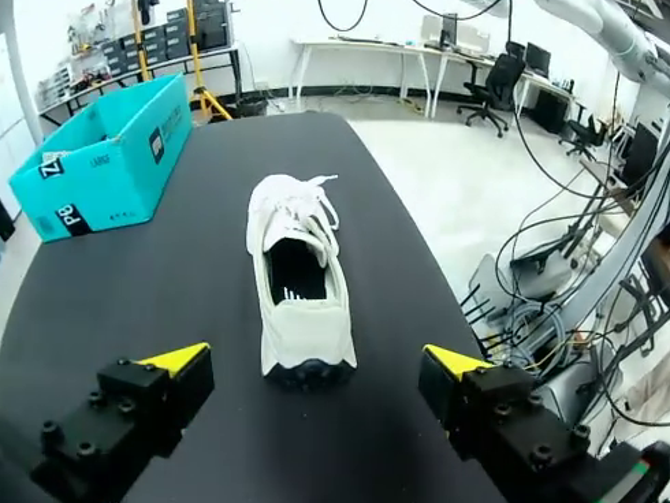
Let me know the depth of pixel (328, 100). Measure in feet. Round it.

About 10 ft

Need the closer of pixel (323, 365) and pixel (442, 30) to the camera.

Pixel (323, 365)

Between pixel (464, 179) and pixel (430, 119), what's closest to the camera?

Pixel (464, 179)

Would pixel (401, 388) be more than 0.4 ft from the camera in this shot? Yes or no?

Yes

Depth to pixel (434, 32), please. Measure in feet. Round it.

About 8 ft

what's the real distance pixel (323, 365) to pixel (442, 30)
Measure in feet. Round it.

About 11 ft

